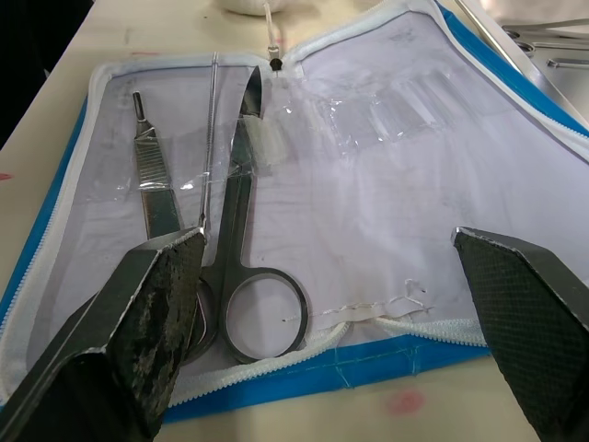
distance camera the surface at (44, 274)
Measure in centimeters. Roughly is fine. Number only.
9
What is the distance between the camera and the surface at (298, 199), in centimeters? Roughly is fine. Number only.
11
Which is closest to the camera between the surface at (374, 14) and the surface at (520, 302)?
surface at (520, 302)
